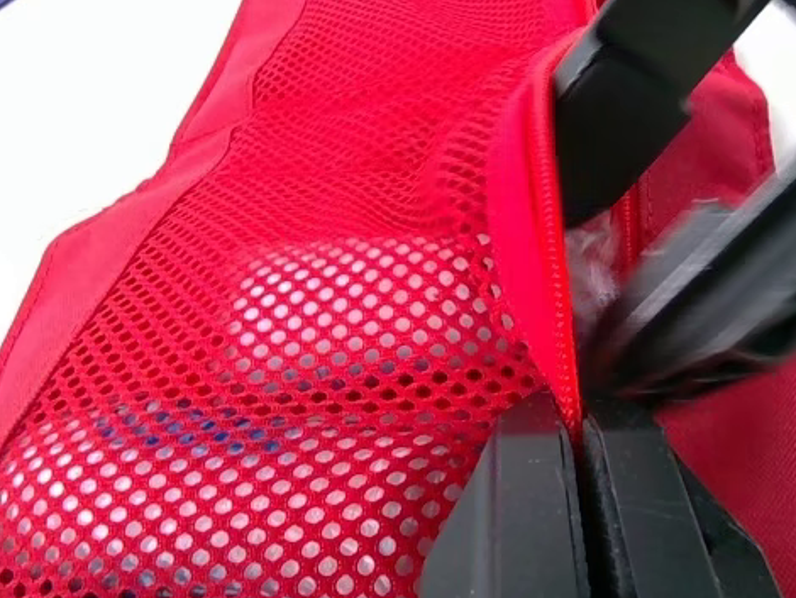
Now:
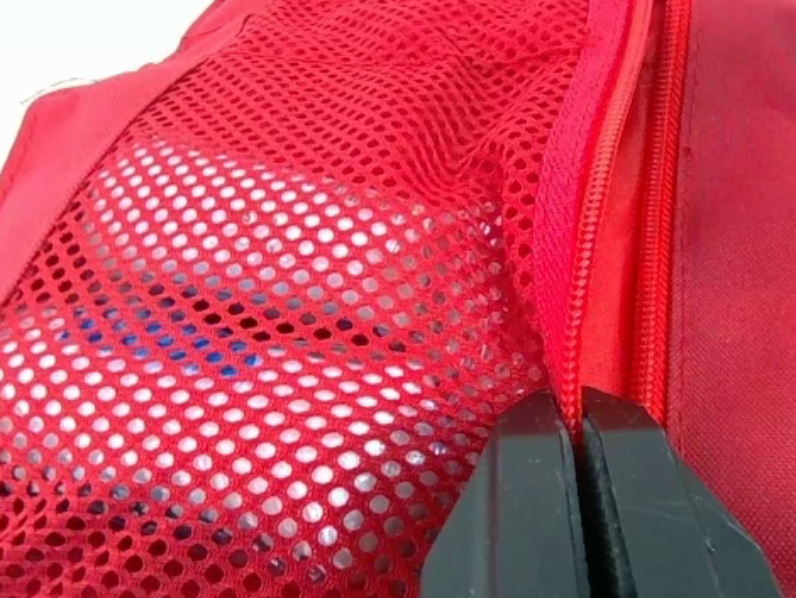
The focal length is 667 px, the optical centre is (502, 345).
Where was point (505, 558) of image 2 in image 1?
on the gripper
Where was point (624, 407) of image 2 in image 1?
on the gripper
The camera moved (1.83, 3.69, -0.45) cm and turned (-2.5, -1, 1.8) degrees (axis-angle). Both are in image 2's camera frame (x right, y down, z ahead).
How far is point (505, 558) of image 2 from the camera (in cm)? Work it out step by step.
Same point in image 1: it moves with the camera, so can't triangulate
Estimated depth ≈ 6.1 cm
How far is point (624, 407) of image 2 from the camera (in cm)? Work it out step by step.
Same point in image 1: it moves with the camera, so can't triangulate
Estimated depth ≈ 8.5 cm
